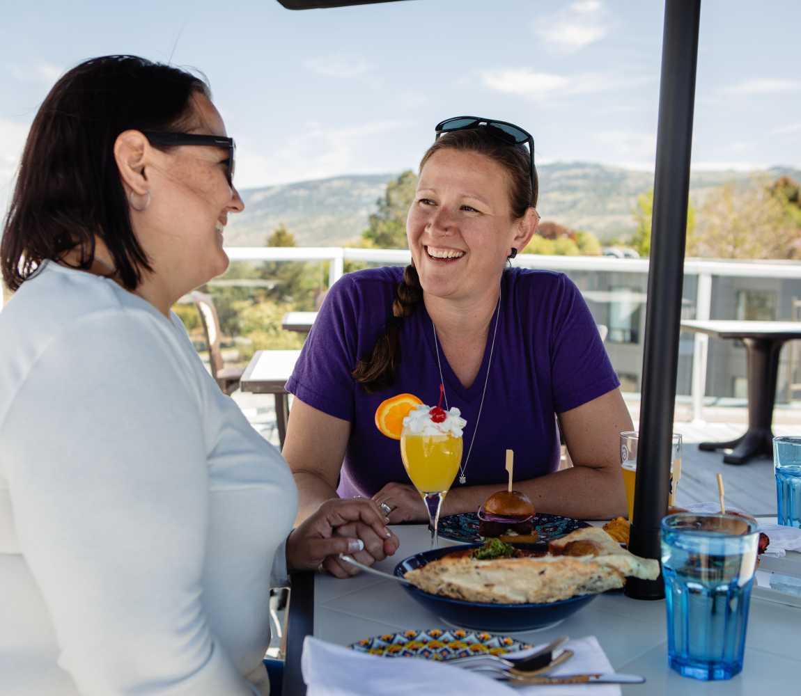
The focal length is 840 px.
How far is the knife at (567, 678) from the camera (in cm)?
92.3
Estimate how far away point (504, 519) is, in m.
1.569
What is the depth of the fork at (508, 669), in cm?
94.4
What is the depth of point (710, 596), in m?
1.025
